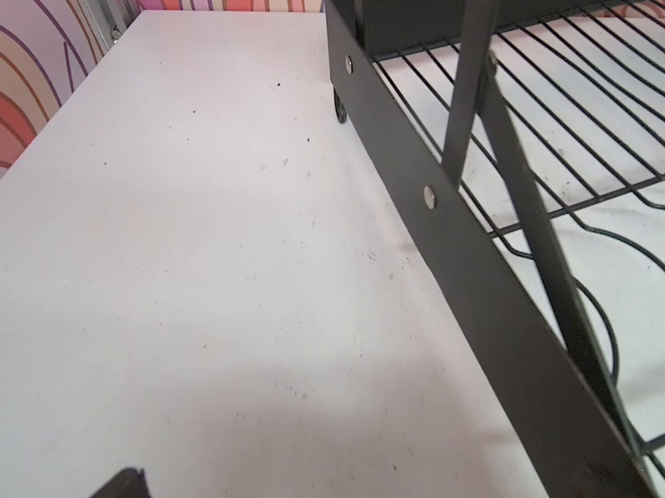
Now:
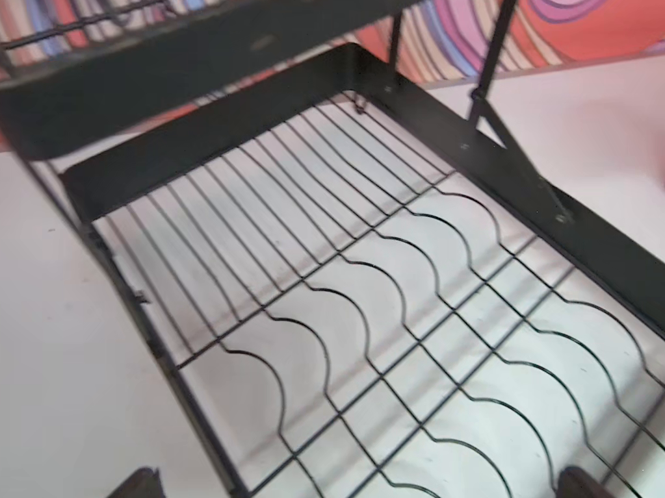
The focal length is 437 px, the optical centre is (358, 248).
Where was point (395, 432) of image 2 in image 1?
out of view
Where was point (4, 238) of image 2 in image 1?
[230, 86]
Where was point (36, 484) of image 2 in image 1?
[222, 353]
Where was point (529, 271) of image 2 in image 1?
out of view
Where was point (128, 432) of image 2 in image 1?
[345, 329]
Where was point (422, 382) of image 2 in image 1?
out of view
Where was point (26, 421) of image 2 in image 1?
[223, 275]
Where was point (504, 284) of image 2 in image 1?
out of view
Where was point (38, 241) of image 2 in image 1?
[264, 95]
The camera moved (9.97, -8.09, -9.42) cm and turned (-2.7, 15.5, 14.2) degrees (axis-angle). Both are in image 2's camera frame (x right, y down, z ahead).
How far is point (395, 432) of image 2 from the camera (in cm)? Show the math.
In image 1: out of view, so can't triangulate
Depth by eye ~ 26.6 cm
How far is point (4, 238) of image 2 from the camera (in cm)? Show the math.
In image 1: (230, 86)
Lens distortion: small, but non-square pixels can throw off triangulation
Depth by eye ~ 36.9 cm
